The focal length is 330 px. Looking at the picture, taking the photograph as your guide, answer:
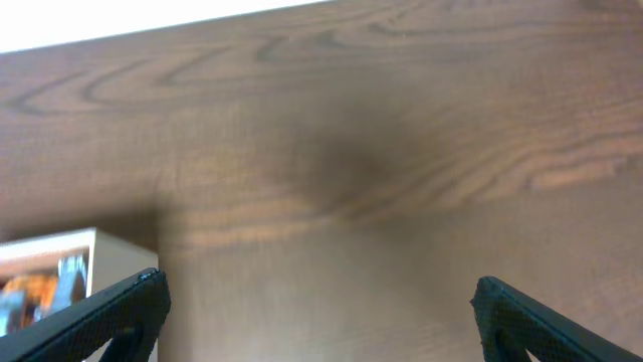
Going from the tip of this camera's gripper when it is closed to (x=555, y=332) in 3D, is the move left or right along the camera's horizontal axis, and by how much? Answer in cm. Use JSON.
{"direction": "right", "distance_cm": 4.7}

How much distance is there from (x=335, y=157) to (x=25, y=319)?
315 millimetres

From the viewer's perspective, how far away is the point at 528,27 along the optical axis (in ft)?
1.505

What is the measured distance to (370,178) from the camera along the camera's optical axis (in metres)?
0.373

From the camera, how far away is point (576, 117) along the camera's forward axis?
0.397m

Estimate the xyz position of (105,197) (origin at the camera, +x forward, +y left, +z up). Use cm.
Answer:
(37.5, 24.6, -2.1)

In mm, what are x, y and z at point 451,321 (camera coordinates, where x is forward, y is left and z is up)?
(310, -127, -136)

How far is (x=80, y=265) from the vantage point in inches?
10.44

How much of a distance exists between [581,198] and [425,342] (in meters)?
0.235

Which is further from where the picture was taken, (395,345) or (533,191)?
(533,191)

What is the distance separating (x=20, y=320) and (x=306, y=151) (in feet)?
0.975

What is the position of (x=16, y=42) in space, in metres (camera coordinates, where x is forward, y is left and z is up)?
(0.460, 0.429, 0.194)

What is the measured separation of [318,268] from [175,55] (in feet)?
1.173

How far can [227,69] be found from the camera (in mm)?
446

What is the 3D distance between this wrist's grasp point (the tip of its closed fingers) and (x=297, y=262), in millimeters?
249

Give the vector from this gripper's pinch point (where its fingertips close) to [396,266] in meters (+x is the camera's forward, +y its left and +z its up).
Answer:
(0.238, -0.080, -0.054)

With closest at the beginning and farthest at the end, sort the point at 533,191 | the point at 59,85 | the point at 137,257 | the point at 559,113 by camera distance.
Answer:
the point at 137,257 → the point at 533,191 → the point at 559,113 → the point at 59,85

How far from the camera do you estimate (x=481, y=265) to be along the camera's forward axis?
0.329 meters

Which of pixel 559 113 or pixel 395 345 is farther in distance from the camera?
pixel 559 113

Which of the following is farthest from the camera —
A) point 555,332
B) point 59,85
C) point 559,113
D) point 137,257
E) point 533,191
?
point 59,85

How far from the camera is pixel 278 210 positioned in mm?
361

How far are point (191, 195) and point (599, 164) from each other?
469 mm

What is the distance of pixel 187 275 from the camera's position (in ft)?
1.103

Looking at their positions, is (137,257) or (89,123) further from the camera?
(89,123)

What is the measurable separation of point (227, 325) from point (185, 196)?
0.149 metres

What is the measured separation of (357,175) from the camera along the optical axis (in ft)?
1.231

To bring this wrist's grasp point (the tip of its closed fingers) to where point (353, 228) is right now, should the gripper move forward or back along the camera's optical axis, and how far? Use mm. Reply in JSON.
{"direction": "forward", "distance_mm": 255}
